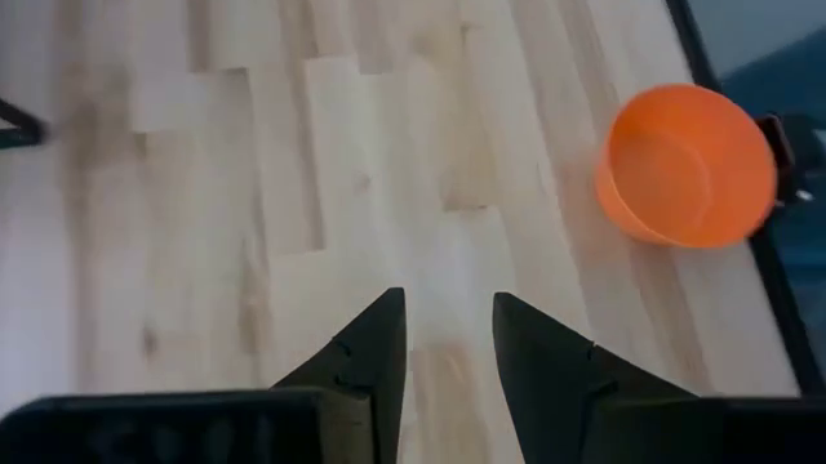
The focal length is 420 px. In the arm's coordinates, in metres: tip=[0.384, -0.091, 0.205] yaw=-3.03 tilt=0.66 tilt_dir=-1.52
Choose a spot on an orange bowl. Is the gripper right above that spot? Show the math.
Orange bowl: pixel (687, 172)
Going straight down, the gripper lands at: (419, 346)
Gap right in the image ≈ 0.210 m
Gap up in the image ≈ 0.131 m
Image right, in the arm's axes = (cos(yaw), sin(yaw)) = (cos(-3.03), sin(-3.03)) = (-0.994, -0.111)
Image up, in the arm's axes = (-sin(yaw), cos(yaw)) = (0.111, -0.994)
Move = gap right × image right + gap up × image up = 0.210 × (-0.994, -0.111) + 0.131 × (0.111, -0.994) = (-0.194, -0.154) m
Target = tip + move = (0.384, -0.091) + (-0.194, -0.154) = (0.190, -0.245) m
Distance to move = √((-0.194)² + (-0.154)²) = 0.248 m
Lined up (within 0.02 m)? 0.248 ≥ 0.02, so no
